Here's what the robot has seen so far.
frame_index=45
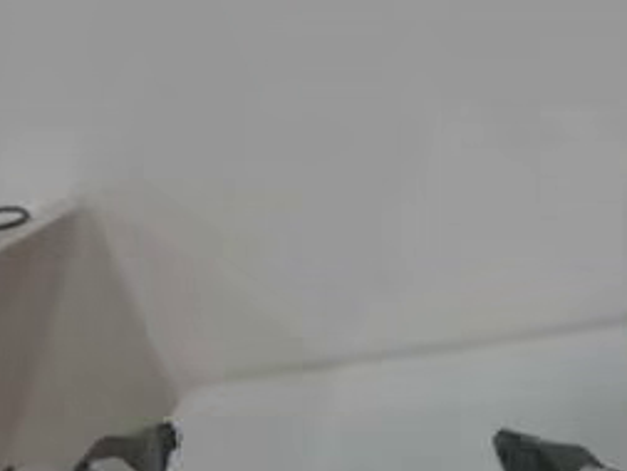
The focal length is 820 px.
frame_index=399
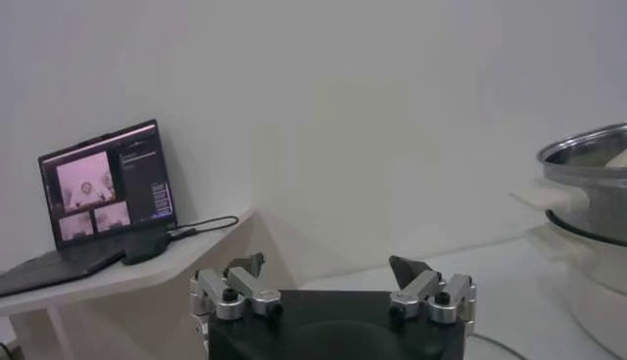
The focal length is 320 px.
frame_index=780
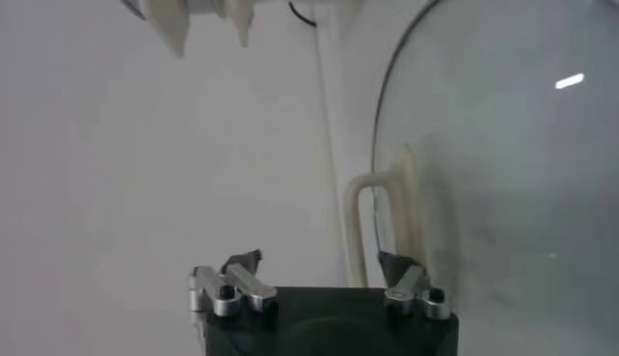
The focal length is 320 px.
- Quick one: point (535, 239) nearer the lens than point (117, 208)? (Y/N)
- Y
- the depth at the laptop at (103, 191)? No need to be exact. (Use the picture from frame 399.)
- 78 centimeters
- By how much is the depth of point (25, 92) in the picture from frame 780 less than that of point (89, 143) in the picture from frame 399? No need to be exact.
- 22 centimeters
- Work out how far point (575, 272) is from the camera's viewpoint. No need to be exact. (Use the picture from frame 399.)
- 37 centimeters
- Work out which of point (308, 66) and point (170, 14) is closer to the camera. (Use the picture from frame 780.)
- Point (170, 14)
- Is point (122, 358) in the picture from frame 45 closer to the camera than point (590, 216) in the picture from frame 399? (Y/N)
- N
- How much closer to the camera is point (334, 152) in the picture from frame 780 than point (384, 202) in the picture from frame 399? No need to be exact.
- 15 centimeters
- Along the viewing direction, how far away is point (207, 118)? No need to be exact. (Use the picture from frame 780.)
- 59 centimeters
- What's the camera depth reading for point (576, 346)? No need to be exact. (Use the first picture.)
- 72 centimeters
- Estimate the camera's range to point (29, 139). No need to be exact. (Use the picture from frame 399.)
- 84 centimeters
